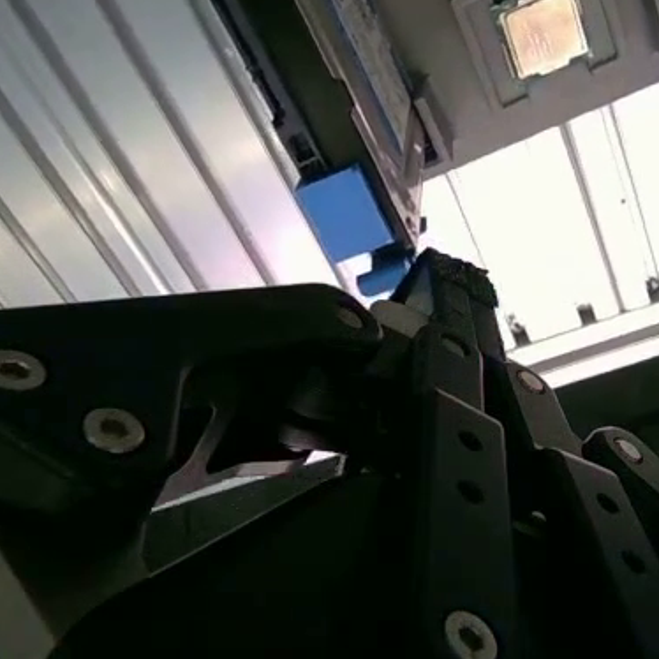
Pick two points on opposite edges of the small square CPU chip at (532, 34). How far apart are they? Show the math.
True size ≈ 3.3 cm
Edge pixels: (506, 43), (580, 19)
Apparent size = √((580 − 506)² + (43 − 19)²) = 78 px
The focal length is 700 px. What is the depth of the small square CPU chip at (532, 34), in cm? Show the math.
Distance from the camera = focal length × true size ÷ apparent size = 700 × 3.3 ÷ 78 = 29.6 cm
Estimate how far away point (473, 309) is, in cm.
14.7
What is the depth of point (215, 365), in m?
0.092
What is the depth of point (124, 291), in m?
0.414
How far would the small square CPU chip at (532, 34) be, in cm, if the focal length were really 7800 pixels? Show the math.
Distance from the camera = focal length × true size ÷ apparent size = 7800 × 3.3 ÷ 78 = 330.0 cm
